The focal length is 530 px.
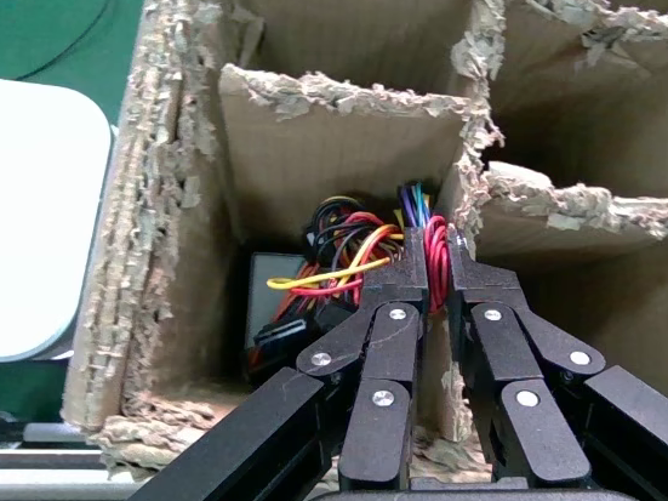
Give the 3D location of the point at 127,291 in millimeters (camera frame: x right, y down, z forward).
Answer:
(-51, 10, 139)

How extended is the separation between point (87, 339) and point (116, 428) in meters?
0.023

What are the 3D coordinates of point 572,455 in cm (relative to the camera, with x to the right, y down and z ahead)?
(3.5, 3.0, 7.3)

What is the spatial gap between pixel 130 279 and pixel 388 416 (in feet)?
0.275

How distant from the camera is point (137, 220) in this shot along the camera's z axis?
0.143 metres

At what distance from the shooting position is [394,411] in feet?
0.280

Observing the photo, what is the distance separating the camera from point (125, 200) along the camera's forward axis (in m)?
0.141

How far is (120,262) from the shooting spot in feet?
0.458

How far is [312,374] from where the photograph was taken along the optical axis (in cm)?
9.7

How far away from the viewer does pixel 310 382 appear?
0.311 feet

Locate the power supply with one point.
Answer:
[297,311]

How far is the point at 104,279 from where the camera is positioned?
13.8 centimetres

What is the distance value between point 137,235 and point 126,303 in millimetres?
18

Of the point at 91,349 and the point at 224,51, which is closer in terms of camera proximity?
the point at 91,349

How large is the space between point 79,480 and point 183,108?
0.475m

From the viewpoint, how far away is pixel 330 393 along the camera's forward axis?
9.6 cm
